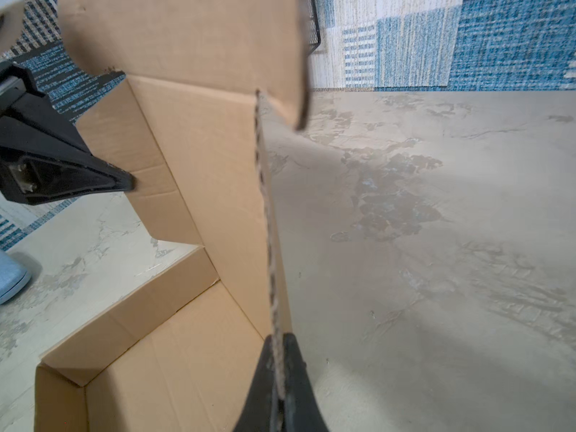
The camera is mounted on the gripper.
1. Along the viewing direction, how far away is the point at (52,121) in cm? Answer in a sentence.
Along the camera's viewing axis, the point at (52,121) is 16.7 cm out.
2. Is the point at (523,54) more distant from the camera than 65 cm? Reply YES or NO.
NO
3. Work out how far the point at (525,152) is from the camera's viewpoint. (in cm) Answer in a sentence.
The point at (525,152) sits 29.4 cm from the camera.
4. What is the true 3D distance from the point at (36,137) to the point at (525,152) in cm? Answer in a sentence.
The direct distance between the point at (36,137) and the point at (525,152) works out to 46.9 cm.
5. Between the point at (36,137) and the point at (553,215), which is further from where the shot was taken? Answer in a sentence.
From the camera's viewpoint, the farther of the point at (553,215) and the point at (36,137) is the point at (553,215).
